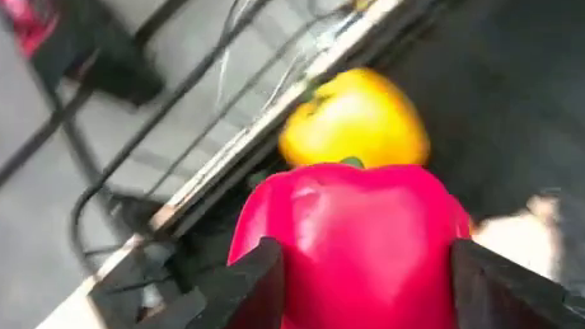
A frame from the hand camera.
**Question:** What's the distance from my viewpoint to the spot at (113,328) in centimetres? Leave out the unit.
**Answer:** 33.8

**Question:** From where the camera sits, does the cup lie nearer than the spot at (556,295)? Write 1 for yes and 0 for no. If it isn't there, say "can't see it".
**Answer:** can't see it

**Question:** Does this frame include the yellow pepper? Write 1 for yes and 0 for no.
**Answer:** 1

